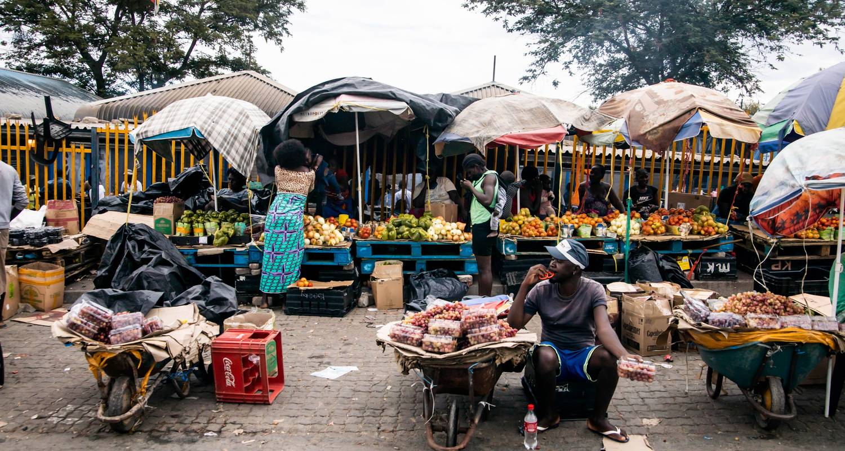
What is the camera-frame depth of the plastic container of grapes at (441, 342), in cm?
400.0
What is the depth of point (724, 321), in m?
4.512
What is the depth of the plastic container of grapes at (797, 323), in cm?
442.2
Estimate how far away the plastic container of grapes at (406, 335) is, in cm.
417.2
